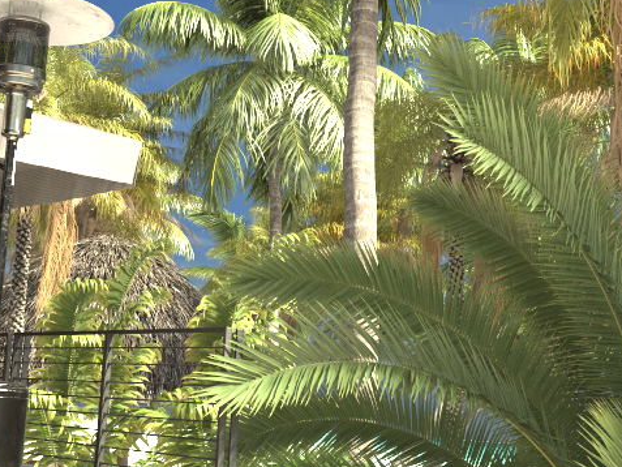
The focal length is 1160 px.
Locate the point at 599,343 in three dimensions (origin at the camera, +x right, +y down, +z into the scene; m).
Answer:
(1.36, 0.52, 5.62)

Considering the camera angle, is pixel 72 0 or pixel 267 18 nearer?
pixel 72 0

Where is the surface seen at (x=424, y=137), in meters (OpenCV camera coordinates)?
(2.02, -1.72, 20.78)

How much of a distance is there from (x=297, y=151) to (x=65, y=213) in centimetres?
1148

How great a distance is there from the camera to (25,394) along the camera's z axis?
418 centimetres

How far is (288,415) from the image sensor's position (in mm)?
6483

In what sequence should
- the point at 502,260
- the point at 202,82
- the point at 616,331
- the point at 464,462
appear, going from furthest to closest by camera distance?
the point at 202,82 → the point at 502,260 → the point at 464,462 → the point at 616,331

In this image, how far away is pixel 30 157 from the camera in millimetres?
4909

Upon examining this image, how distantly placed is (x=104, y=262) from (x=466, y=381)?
64.6 feet

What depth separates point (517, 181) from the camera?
458 centimetres

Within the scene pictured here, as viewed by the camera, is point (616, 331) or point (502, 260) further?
point (502, 260)

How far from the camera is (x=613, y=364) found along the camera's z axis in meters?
5.63

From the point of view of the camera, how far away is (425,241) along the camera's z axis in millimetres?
21320

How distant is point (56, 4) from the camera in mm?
4365

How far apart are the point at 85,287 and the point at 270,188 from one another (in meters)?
17.0

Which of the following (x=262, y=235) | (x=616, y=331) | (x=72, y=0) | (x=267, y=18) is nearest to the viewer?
(x=72, y=0)

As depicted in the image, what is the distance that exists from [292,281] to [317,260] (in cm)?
17

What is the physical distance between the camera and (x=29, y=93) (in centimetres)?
437

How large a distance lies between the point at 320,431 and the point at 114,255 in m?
18.9

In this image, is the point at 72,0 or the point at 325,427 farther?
the point at 325,427

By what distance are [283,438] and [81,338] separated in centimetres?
705

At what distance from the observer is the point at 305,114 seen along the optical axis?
104 ft

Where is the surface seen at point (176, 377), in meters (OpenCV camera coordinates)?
(-2.62, 2.80, 22.47)
